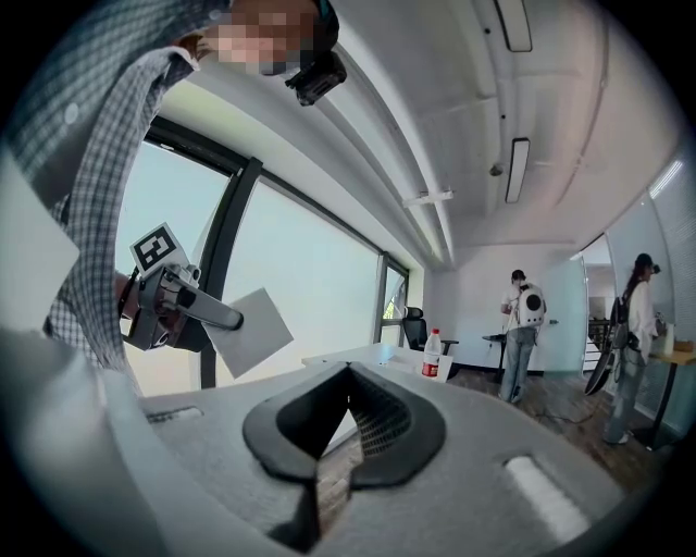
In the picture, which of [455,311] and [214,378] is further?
[455,311]

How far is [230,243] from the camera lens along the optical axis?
2.251 feet

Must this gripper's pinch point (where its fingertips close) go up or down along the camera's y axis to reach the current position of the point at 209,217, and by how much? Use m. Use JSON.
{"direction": "up", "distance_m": 0.367}

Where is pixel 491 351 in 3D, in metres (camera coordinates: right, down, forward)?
(2.652, 1.380, 2.357)

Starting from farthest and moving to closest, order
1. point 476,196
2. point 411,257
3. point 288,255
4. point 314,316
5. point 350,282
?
point 476,196
point 411,257
point 350,282
point 314,316
point 288,255

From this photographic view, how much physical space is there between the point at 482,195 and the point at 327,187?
10.061 feet

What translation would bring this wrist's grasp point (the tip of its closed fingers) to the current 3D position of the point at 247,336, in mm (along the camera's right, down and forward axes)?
(-126, 23, 81)

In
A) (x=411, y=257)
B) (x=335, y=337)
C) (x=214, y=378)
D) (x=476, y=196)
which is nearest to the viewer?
(x=214, y=378)

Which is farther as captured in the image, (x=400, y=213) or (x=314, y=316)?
(x=400, y=213)

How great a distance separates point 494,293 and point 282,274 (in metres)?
3.57

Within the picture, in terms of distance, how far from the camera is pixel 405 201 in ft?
4.30

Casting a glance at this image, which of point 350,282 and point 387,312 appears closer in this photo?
point 350,282

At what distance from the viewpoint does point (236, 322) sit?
17.8 cm

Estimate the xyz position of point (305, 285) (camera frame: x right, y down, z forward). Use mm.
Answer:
(-332, 55, 1208)

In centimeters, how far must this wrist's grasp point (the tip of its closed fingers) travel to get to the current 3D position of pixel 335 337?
143.8

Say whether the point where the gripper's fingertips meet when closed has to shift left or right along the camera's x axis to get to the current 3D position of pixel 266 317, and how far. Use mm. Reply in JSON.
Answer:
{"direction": "left", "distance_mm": 106}

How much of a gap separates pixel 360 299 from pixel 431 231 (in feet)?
3.71

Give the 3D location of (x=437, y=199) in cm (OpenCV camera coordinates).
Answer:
(71.2, -63.5, 115.8)

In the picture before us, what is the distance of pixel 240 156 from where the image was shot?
0.71m

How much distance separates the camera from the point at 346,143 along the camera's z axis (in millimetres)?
878

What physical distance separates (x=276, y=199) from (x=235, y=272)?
55.6 centimetres

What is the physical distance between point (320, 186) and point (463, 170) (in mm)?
2506

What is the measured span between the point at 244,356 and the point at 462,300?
3.64 m

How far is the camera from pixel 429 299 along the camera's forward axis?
2.96m

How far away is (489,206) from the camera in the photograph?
8.318 feet

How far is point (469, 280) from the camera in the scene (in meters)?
2.89

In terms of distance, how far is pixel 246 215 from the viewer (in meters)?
0.85
